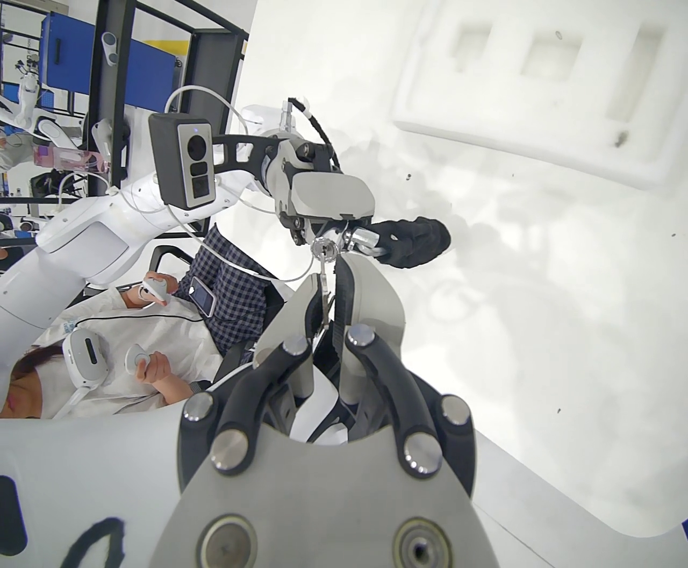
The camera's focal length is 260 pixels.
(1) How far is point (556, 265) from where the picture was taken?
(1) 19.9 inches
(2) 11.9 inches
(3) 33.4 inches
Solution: (2)
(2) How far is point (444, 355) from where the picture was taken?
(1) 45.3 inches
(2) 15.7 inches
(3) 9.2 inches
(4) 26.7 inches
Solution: (2)
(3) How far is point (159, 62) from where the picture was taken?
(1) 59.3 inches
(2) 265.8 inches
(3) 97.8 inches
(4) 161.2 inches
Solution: (1)
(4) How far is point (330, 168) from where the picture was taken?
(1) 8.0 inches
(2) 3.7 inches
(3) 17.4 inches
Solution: (1)
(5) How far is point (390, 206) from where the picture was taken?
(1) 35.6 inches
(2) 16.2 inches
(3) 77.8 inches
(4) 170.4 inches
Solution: (2)
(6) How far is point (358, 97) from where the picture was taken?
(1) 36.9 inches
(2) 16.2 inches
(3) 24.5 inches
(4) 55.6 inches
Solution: (2)
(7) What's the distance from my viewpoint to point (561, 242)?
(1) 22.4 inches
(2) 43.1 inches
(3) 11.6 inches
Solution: (3)
